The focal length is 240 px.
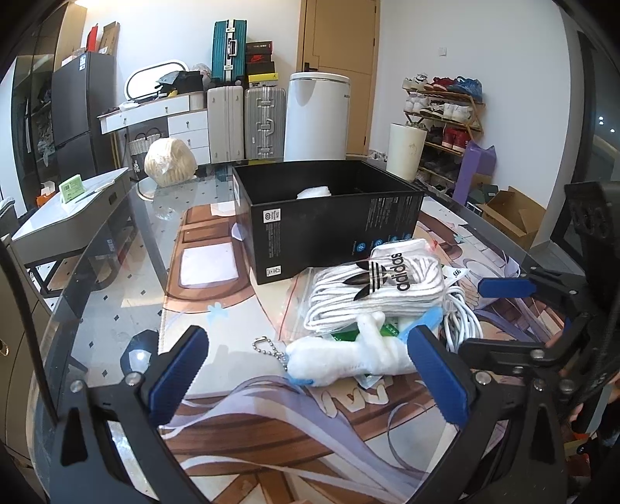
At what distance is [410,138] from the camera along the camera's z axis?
0.41m

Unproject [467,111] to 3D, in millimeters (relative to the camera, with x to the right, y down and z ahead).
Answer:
(1055, -968, 1093)

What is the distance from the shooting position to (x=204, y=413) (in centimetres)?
10.8

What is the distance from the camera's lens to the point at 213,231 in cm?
27.1

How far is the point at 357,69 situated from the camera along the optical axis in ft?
6.56

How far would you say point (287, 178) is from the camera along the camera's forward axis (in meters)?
0.28

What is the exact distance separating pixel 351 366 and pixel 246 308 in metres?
0.10

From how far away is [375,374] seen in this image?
12.0cm

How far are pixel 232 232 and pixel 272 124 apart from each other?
1834 mm

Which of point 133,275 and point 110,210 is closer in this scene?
point 133,275

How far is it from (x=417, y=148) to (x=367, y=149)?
2.52 meters

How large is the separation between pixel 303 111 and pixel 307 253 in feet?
1.19

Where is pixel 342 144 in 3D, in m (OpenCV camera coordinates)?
(0.076, -0.252, 0.483)

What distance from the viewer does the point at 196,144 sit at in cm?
166.9

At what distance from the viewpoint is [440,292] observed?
0.13 meters

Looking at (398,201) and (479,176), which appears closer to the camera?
(398,201)

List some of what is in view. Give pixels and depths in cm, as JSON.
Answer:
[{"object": "white plush toy", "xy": [349, 359], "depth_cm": 12.1}, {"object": "black box", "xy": [326, 217], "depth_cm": 18.9}]
